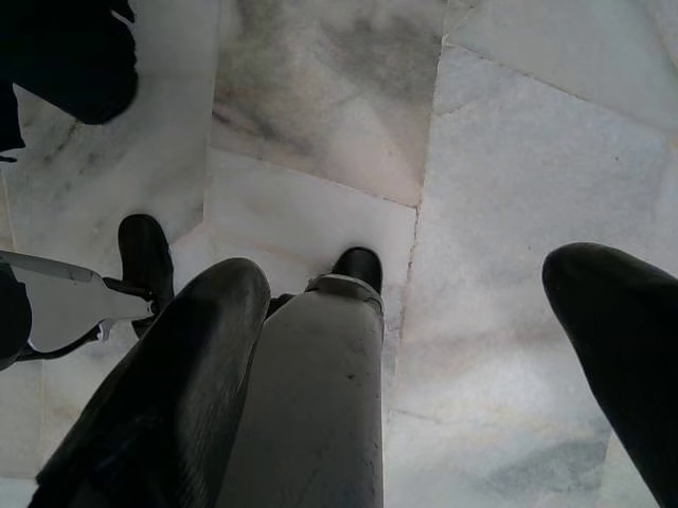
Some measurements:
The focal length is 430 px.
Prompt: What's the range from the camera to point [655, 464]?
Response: 6.8 centimetres

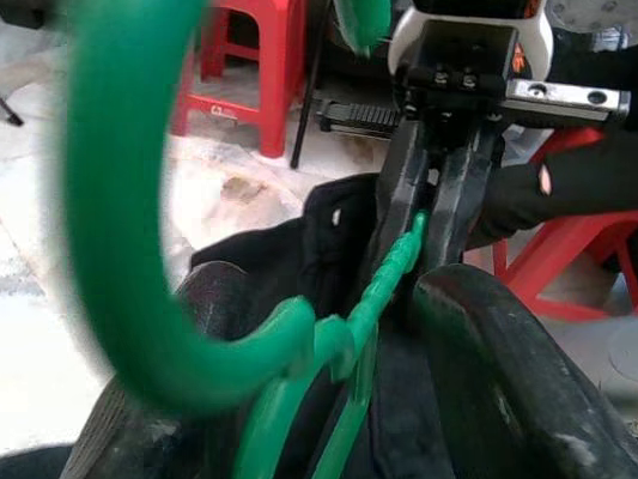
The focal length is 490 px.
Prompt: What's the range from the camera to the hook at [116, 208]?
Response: 5.2 centimetres

